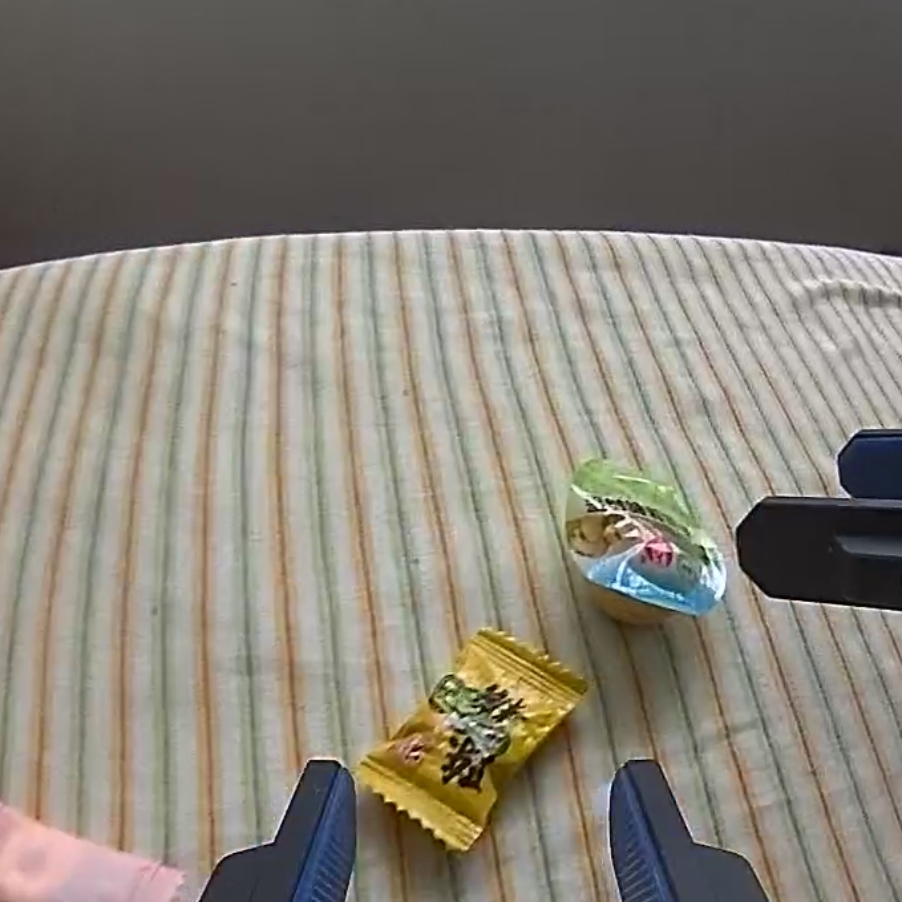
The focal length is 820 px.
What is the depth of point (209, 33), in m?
0.502
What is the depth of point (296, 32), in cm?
52.0
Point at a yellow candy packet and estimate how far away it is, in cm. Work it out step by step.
Pixel: (443, 765)
Opposite edges: (427, 698), (517, 765)
Apparent size = √((517 - 427)² + (765 - 698)²) = 112 px
Real size ≈ 2.2 cm
Distance = focal length × real size / apparent size = 820 × 2.2 / 112 = 16.1 cm
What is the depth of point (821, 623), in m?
0.193
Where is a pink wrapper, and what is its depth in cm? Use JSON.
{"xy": [88, 892], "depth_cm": 12.8}
